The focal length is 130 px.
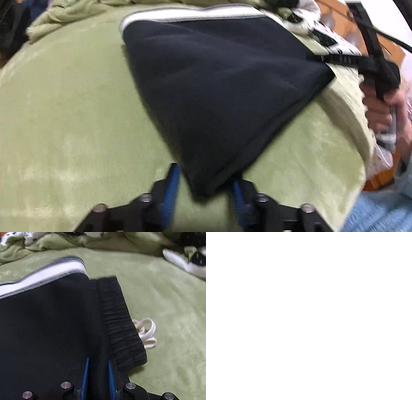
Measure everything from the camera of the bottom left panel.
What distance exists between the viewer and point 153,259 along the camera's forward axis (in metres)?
0.440

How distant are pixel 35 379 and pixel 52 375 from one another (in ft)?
0.066

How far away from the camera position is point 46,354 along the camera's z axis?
0.120 m

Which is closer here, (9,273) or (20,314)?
(20,314)

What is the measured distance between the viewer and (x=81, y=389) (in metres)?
0.065

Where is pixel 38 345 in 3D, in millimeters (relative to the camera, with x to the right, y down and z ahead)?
(-73, 32, 126)

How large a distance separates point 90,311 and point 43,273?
0.384ft

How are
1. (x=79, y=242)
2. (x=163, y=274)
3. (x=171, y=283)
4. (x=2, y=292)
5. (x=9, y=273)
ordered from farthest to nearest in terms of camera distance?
(x=79, y=242) > (x=9, y=273) > (x=163, y=274) > (x=171, y=283) > (x=2, y=292)

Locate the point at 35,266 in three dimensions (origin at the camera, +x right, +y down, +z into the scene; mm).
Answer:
(-253, -195, 410)

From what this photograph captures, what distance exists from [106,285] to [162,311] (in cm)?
11.7

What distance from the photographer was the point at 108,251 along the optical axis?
0.494 metres

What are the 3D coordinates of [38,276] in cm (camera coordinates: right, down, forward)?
(-10.5, -6.8, 18.5)

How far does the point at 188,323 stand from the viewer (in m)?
0.194

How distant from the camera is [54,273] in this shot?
180mm

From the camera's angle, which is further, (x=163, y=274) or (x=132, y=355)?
(x=163, y=274)

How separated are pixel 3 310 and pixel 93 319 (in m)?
0.156

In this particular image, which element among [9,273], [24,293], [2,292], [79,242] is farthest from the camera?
[79,242]

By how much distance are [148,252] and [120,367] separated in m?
0.529

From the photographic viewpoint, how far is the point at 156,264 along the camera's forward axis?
1.314 ft

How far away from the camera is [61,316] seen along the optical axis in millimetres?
141

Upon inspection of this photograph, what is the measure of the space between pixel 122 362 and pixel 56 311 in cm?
9.6

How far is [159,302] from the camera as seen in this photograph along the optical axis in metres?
0.236
